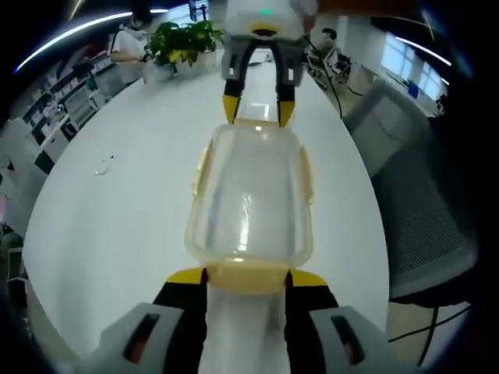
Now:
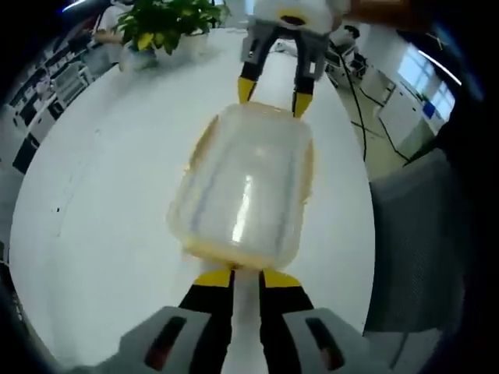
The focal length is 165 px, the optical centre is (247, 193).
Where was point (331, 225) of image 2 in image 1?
[316, 132]
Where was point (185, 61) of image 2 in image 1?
[199, 73]
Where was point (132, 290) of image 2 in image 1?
[188, 173]
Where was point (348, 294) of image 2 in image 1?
[343, 166]
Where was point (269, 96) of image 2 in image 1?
[265, 86]
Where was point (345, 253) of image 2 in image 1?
[331, 145]
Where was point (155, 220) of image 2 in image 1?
[208, 136]
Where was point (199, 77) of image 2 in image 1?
[215, 81]
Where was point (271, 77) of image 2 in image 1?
[264, 77]
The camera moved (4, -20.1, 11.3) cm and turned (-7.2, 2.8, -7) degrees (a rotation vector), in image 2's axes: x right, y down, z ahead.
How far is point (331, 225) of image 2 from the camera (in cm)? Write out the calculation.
In image 1: (316, 132)
Lens distortion: too large to triangulate
Depth: about 20.4 cm
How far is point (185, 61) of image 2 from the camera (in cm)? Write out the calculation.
In image 1: (199, 73)
Lens distortion: too large to triangulate
Depth: about 40.8 cm
